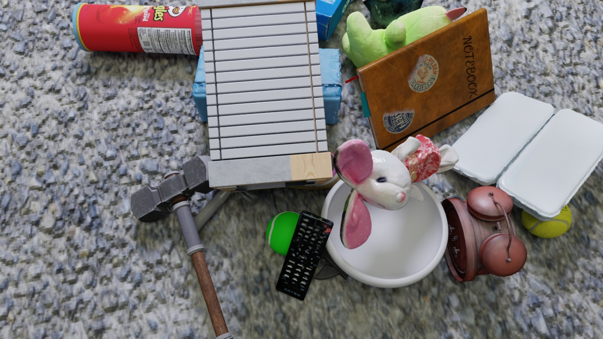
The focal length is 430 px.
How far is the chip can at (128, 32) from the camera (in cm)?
74.5
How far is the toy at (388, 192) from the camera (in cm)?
57.0
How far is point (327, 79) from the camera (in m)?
0.66
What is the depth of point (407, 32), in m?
0.67
